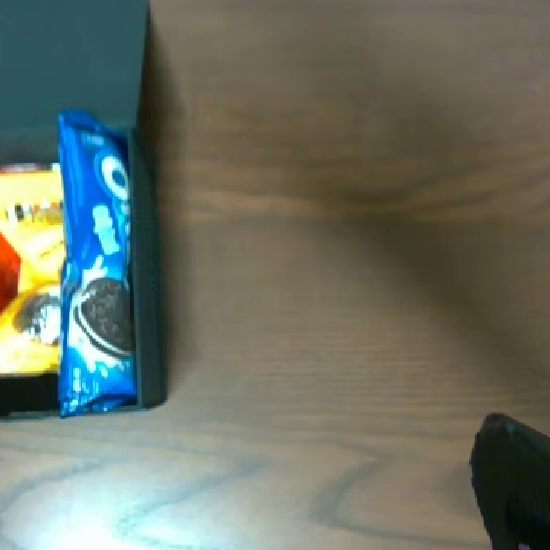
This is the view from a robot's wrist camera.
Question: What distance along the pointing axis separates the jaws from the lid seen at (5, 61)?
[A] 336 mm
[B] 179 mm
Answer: A

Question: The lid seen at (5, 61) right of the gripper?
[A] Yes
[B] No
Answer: B

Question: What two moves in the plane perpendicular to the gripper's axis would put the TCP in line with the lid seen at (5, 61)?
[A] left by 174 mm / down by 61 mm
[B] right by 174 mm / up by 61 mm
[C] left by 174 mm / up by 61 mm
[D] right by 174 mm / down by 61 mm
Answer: C

